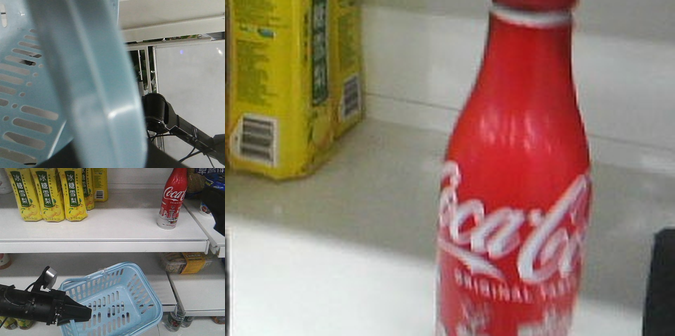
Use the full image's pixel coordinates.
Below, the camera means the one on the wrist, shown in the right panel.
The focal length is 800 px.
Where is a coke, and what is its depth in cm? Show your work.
Position in the image: (513, 225)
Endpoints: (439, 205), (588, 218)
Size in pixels = √((588 - 439)² + (218 - 205)²) = 150 px
Real size ≈ 4.9 cm
Distance from the camera = focal length × real size / size in pixels = 800 × 4.9 / 150 = 26.1 cm
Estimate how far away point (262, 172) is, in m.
0.49
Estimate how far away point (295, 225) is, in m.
0.45
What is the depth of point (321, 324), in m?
0.37
